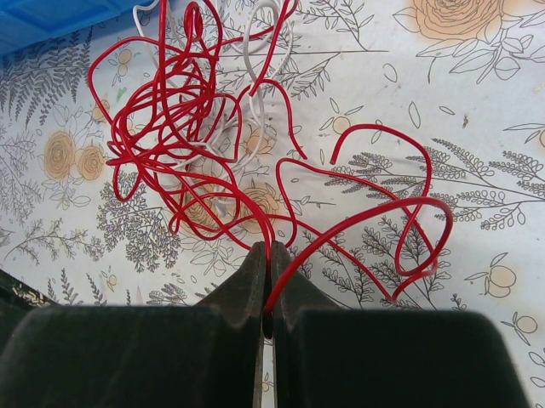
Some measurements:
From where the picture was taken, the point at 436,233 is about 15.0 centimetres away.
From the camera's viewpoint, the closer of the point at 243,107 and the point at 152,19 is the point at 243,107.
When the point at 328,23 and the point at 134,176 are compared by camera distance, the farther is the point at 134,176.
The camera's distance to the point at 179,121 comes out to 20.3 centimetres.
The distance from the camera to the point at 269,187 is 18.7 centimetres.
The actual distance between the point at 243,107 and the point at 179,121 is close to 4.1 centimetres.
